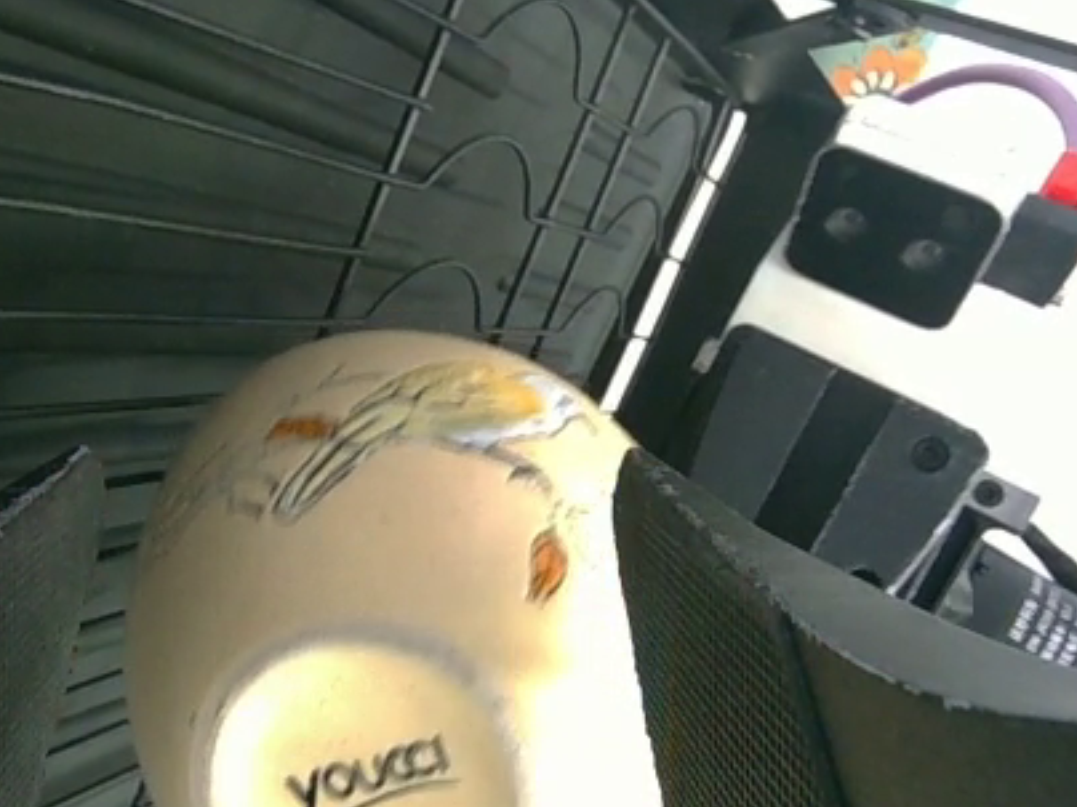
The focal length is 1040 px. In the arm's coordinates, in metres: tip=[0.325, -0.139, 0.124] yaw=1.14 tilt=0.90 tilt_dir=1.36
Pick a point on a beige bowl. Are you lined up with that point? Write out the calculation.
Beige bowl: pixel (342, 797)
Spot straight below the gripper: (346, 512)
Gap right in the picture ≈ -0.024 m
Gap up in the picture ≈ -0.021 m
Picture right, in the arm's axes = (cos(yaw), sin(yaw)) = (cos(1.14), sin(1.14)) = (0.418, 0.909)
Picture up, in the arm's axes = (-sin(yaw), cos(yaw)) = (-0.909, 0.418)
Move = gap right × picture right + gap up × picture up = -0.024 × (0.418, 0.909) + (-0.021) × (-0.909, 0.418) = (0.009, -0.031) m
Goal = tip + move = (0.325, -0.139) + (0.009, -0.031) = (0.334, -0.170) m
Distance to move = √(0.009² + (-0.031)²) = 0.032 m
Lined up (within 0.02 m)? 0.032 ≥ 0.02, so no
